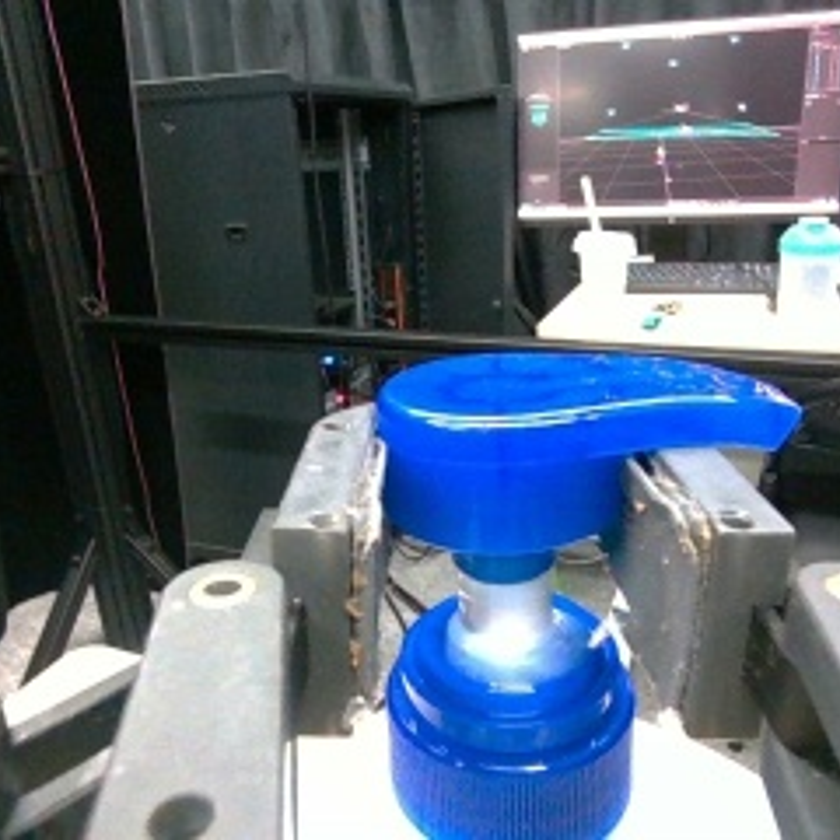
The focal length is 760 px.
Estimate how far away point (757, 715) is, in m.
0.08
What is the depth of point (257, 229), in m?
1.52
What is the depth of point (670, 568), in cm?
7.9
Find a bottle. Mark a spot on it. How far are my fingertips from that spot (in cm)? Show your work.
Where the fingertips would meet: pixel (492, 463), depth ≈ 11.2 cm
Bottle: pixel (813, 243), depth ≈ 106.7 cm
Forward = object depth − fingertip depth = 106.7 − 11.2 = 95.5 cm
Right of the fingertips ≈ 52.8 cm
Down from the fingertips ≈ -25.4 cm
Distance = √(forward² + right² + down²) = √(95.5² + 52.8² + (-25.4)²) = 112.0 cm
